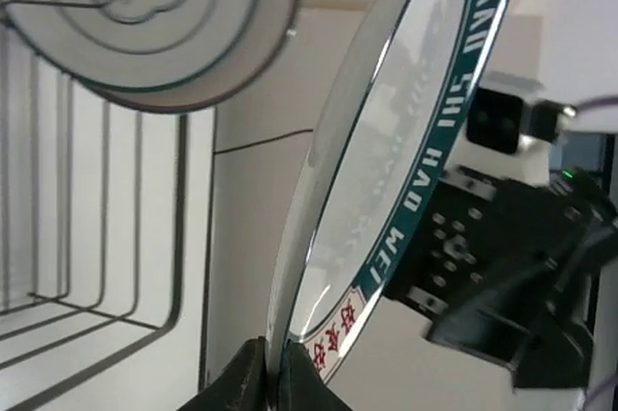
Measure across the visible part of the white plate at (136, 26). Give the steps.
Actual size: about 15.8 cm
Edge pixels: (14, 25), (247, 25)
Size in pixels = 247 - 14 = 233 px
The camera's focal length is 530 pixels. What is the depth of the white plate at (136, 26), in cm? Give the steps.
Depth = focal length * actual size / size in pixels = 530 * 15.8 / 233 = 35.9 cm
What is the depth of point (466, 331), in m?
0.263
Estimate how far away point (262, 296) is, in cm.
107.3
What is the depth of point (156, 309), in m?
0.662
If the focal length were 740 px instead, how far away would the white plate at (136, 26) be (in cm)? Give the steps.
Depth = focal length * actual size / size in pixels = 740 * 15.8 / 233 = 50.2 cm
